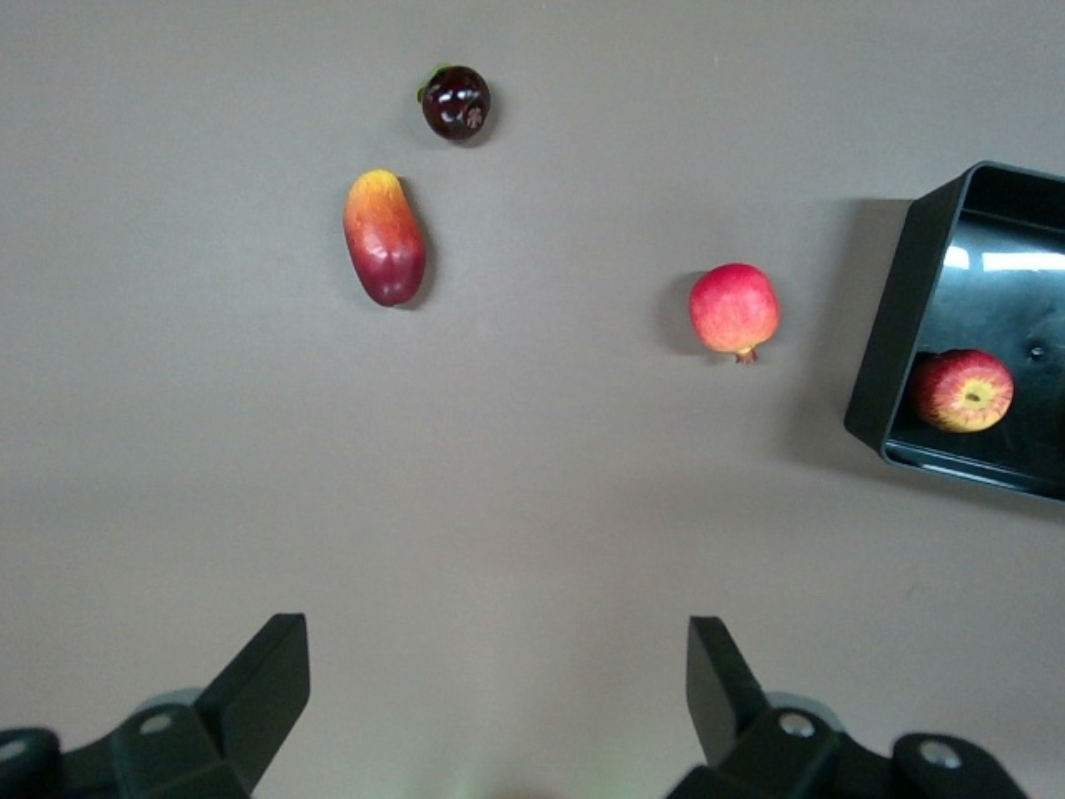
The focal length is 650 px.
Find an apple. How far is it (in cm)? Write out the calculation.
Pixel: (962, 392)
Opposite edges: (956, 431), (967, 350)
Size in pixels = √((967 − 956)² + (431 − 350)²) = 82 px
True size ≈ 6.9 cm
Depth = focal length × true size ÷ size in pixels = 650 × 6.9 ÷ 82 = 54.7 cm
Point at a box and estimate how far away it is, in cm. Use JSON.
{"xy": [892, 358], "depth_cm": 54.1}
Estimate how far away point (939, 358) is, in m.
0.559
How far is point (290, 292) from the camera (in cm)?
63.5
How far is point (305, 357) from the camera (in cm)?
64.4
